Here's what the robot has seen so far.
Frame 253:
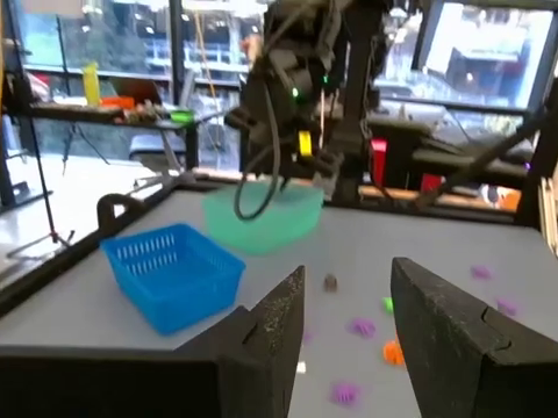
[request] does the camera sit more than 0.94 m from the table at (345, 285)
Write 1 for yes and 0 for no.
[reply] 0
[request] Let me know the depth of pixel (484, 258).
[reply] 0.59 m
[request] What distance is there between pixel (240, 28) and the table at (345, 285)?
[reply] 3.17 m
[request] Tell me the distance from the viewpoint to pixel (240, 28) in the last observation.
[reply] 3.19 m
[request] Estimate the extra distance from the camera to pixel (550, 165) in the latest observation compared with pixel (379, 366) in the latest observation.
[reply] 0.29 m
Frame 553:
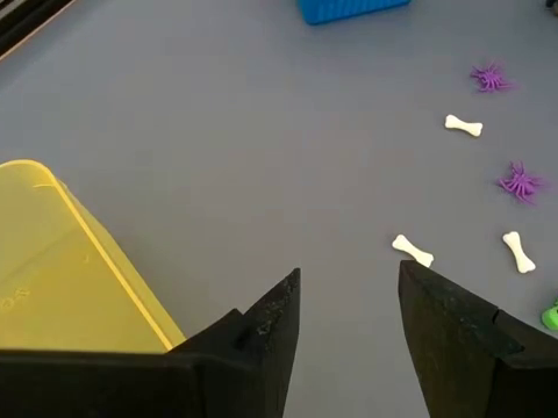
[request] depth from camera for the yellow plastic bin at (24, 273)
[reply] 0.23 m
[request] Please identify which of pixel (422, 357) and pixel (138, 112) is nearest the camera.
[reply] pixel (422, 357)
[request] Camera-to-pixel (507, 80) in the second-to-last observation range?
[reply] 3.16 m
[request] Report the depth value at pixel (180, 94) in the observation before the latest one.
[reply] 2.98 m
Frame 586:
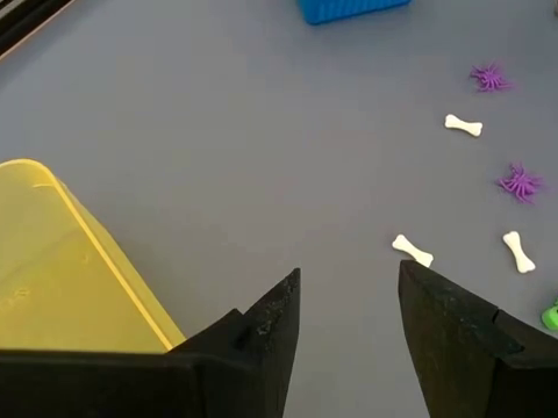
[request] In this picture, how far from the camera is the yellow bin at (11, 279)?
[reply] 0.23 m
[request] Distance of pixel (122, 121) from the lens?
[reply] 0.27 m
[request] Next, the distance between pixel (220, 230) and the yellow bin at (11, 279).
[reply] 0.12 m
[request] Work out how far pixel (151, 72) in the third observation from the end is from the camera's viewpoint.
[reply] 3.35 m
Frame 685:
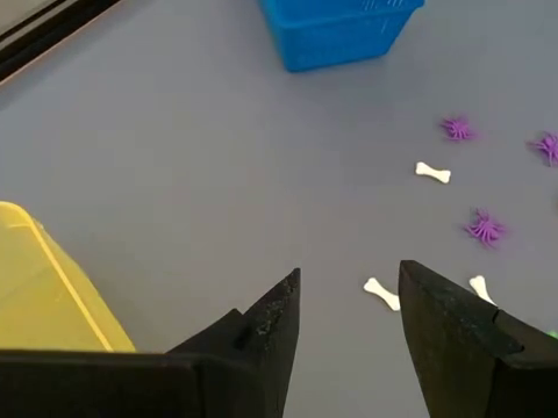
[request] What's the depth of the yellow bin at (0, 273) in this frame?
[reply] 0.21 m
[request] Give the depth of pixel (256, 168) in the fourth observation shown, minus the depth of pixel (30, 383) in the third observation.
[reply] 0.23 m
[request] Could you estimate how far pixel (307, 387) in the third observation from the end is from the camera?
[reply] 0.20 m
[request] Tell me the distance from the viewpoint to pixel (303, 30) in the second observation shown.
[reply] 0.29 m
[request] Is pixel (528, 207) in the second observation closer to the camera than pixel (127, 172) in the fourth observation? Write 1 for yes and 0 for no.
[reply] 1
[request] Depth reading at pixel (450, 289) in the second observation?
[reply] 0.08 m
